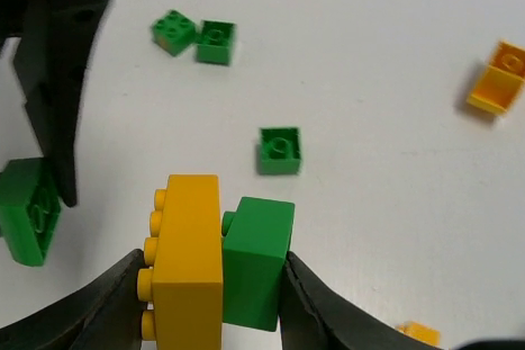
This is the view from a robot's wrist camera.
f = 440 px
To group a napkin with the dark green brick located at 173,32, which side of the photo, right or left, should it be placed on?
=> Left.
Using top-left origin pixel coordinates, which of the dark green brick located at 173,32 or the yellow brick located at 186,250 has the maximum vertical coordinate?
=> The yellow brick.
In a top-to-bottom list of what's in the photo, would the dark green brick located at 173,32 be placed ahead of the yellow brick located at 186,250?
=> Yes.
